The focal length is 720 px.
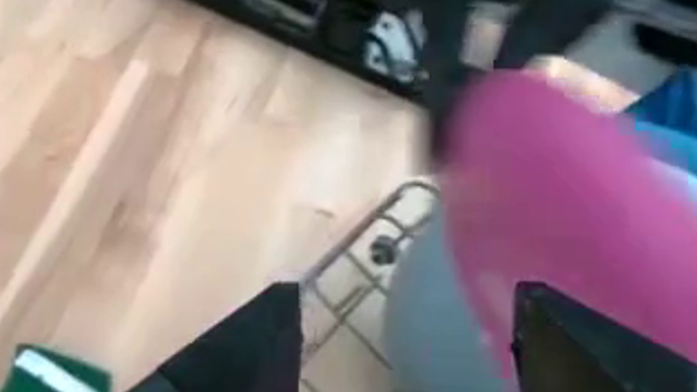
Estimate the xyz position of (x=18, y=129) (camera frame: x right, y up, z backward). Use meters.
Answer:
(-0.267, 0.054, -0.574)

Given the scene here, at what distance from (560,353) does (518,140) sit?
13.4 cm

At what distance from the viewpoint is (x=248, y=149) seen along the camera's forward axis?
651mm

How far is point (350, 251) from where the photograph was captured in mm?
638

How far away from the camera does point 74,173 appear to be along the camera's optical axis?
1.883ft

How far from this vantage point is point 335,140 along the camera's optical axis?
695 millimetres

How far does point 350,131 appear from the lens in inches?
27.91

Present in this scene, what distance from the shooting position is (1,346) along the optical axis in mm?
490

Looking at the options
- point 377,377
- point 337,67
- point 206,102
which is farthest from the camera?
point 337,67

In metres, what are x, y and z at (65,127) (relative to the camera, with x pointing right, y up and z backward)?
(-0.236, 0.057, -0.591)

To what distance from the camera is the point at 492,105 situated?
22.6cm

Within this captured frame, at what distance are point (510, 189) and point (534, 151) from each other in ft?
0.04

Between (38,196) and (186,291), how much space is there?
0.14 m

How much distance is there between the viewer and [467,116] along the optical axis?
23.4 cm

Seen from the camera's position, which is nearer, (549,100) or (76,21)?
(549,100)

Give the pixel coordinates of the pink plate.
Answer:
(600, 244)

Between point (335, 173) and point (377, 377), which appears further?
point (335, 173)

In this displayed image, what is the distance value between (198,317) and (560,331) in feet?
1.63
